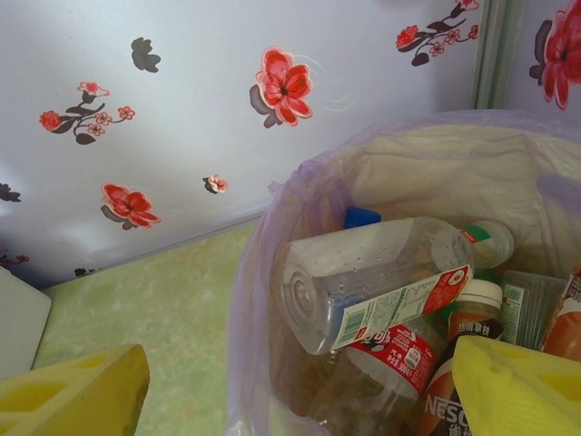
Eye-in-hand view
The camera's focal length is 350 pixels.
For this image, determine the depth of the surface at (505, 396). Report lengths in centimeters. 7.1 centimeters
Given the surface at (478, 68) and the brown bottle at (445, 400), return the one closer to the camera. The brown bottle at (445, 400)
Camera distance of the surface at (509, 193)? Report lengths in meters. 0.276 meters
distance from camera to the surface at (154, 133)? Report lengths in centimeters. 50.3 centimeters
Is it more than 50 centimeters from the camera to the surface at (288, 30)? No
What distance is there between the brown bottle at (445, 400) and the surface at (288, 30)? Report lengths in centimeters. 41.0 centimeters
